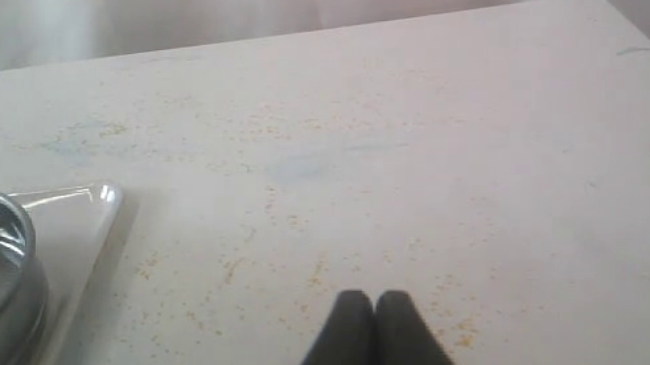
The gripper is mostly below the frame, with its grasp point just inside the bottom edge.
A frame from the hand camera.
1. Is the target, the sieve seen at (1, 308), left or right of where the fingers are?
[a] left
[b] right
a
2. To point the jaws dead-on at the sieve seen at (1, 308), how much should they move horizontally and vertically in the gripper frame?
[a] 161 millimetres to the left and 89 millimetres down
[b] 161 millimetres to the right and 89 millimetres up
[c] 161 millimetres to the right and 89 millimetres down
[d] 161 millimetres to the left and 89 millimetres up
a
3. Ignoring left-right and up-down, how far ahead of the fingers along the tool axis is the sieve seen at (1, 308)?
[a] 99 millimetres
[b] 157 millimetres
b
